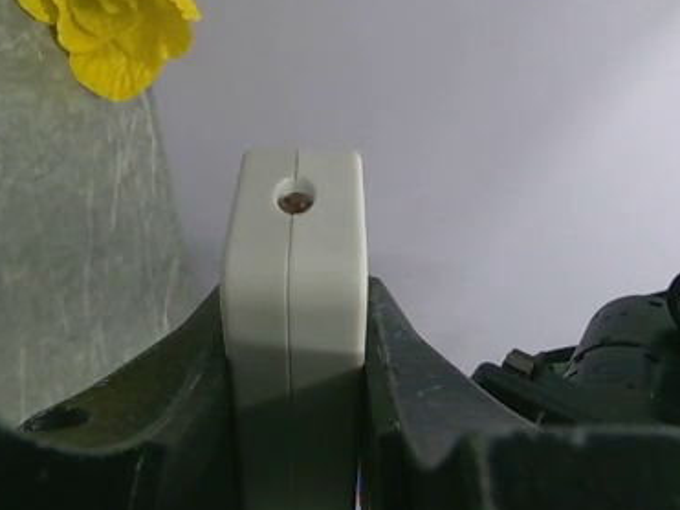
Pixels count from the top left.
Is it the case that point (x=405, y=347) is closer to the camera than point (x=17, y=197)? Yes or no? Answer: Yes
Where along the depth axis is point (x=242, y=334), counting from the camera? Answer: 9.5 cm
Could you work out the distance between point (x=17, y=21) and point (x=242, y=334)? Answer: 49.0 cm
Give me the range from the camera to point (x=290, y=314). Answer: 9.4 cm
